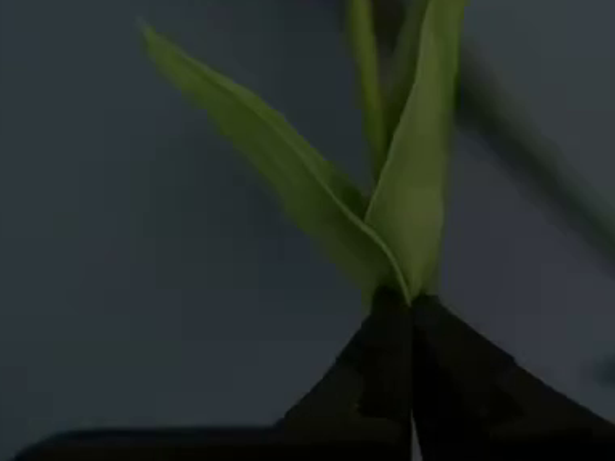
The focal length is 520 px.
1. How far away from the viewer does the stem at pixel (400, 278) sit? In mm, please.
102 millimeters
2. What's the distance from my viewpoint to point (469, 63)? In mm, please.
141 millimeters
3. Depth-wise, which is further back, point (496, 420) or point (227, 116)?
point (227, 116)
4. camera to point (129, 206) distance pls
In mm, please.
148 millimeters
